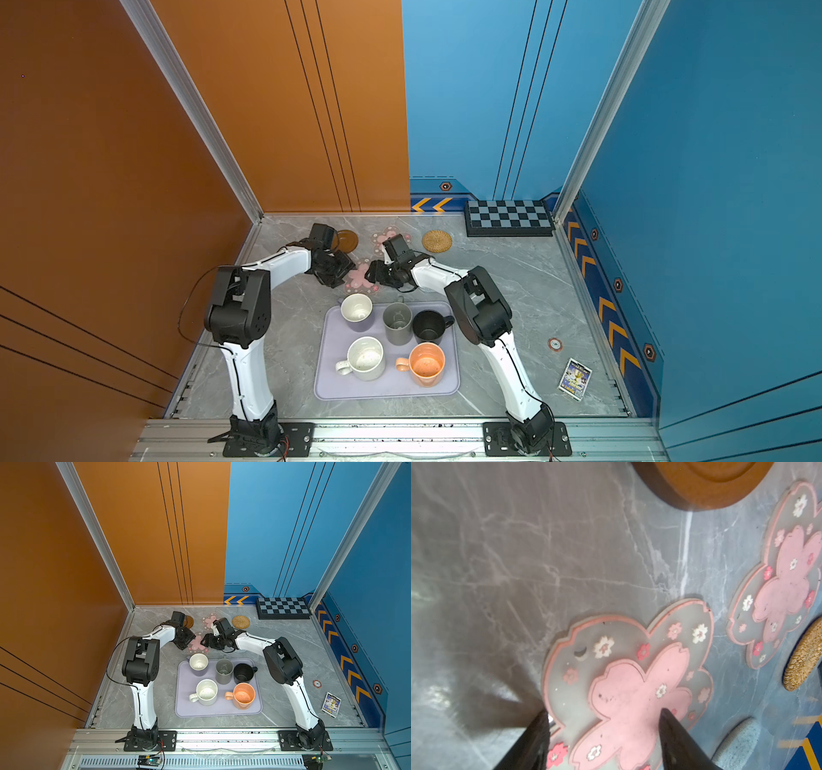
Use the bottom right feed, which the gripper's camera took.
Q: right of the claw: the rattan coaster seen at [806, 652]? Yes or no?
A: Yes
Q: Give the distance from the end effector fingertips to the disc seen at [705, 475]. Tell me briefly.
A: Right now, the disc seen at [705, 475] is 4.6 inches from the gripper tips.
Q: How far from the camera would you say the rattan coaster seen at [806, 652] is? Tell me briefly.
A: The z-distance from the camera to the rattan coaster seen at [806, 652] is 9.7 inches.
